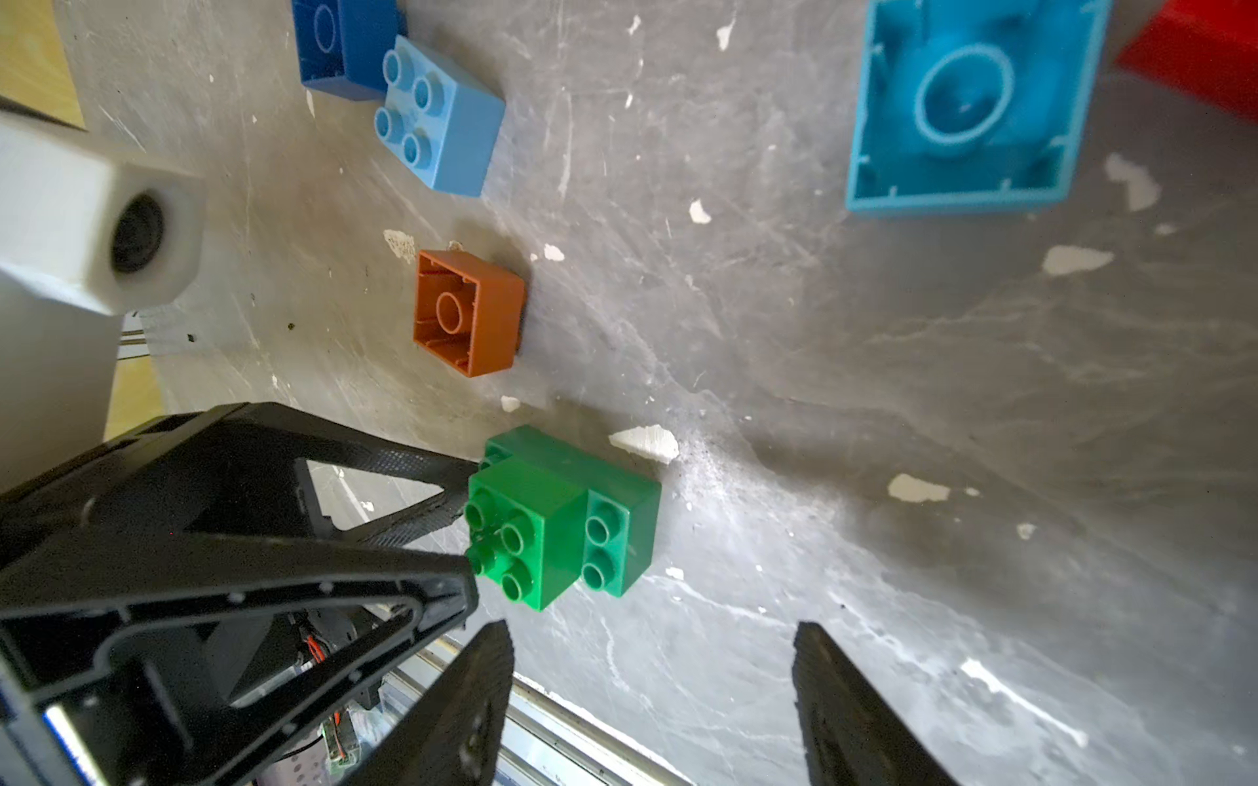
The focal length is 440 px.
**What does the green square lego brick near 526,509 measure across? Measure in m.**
0.035 metres or so.

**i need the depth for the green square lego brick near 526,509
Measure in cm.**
Around 12.4 centimetres.

